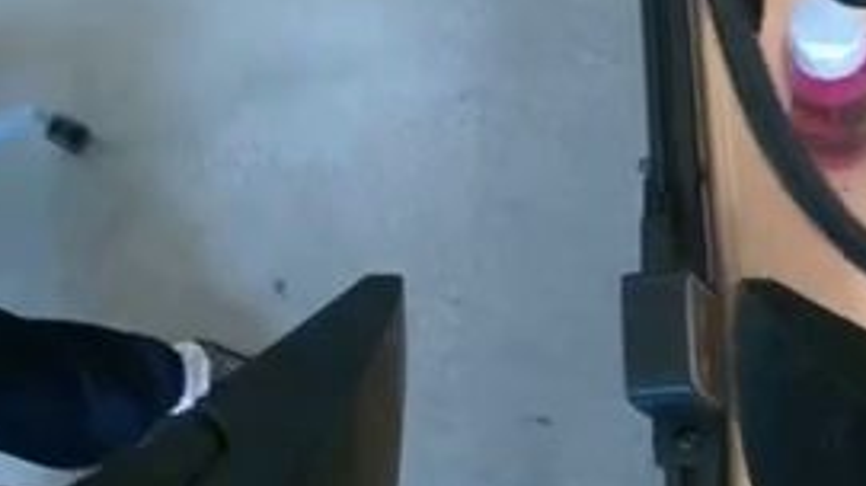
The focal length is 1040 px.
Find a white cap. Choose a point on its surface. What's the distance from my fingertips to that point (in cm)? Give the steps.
Where the fingertips would meet: pixel (581, 323), depth ≈ 10.9 cm
White cap: pixel (845, 46), depth ≈ 33.6 cm
Ahead = object depth − fingertip depth = 33.6 − 10.9 = 22.7 cm
Right of the fingertips ≈ 10.8 cm
Down from the fingertips ≈ -5.1 cm
Total distance = √(ahead² + right² + down²) = √(22.7² + 10.8² + (-5.1)²) = 25.7 cm
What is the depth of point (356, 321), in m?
0.092
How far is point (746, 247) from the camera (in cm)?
42.0
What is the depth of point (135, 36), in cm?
171.8
